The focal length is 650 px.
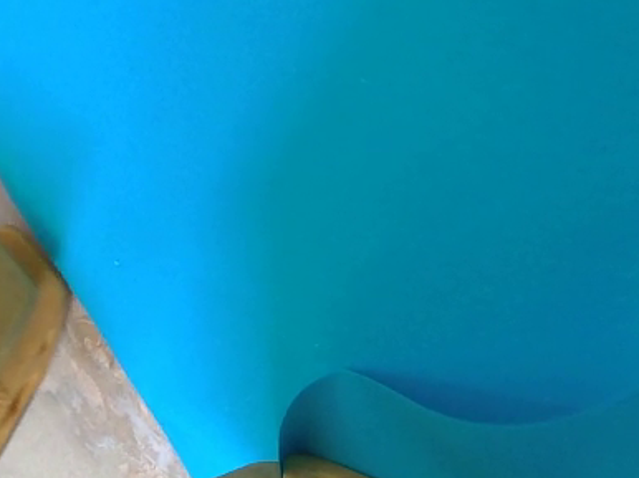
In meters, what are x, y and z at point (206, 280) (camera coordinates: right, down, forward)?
(-0.015, 0.005, 0.085)

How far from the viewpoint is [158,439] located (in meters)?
0.118

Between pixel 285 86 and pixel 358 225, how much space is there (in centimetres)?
1.5

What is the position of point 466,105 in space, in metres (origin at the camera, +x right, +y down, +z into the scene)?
(0.012, -0.011, 0.053)

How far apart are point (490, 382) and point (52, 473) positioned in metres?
0.150

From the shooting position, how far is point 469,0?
0.049 m

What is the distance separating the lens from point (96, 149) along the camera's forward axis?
0.284 ft

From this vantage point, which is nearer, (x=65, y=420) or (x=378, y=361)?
(x=378, y=361)

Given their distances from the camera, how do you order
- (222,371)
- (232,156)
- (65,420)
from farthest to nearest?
(65,420) → (222,371) → (232,156)

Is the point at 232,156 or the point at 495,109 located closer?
the point at 495,109

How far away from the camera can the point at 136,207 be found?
0.087 m

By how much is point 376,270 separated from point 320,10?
2.5 centimetres

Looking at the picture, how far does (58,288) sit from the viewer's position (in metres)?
0.105

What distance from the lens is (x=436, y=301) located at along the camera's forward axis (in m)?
0.063

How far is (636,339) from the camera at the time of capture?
2.03 inches

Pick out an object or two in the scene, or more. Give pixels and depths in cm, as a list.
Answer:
- paper [386, 109]: 5.7 cm

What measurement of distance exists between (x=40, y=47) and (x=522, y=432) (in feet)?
0.243

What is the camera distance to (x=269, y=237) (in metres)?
0.074
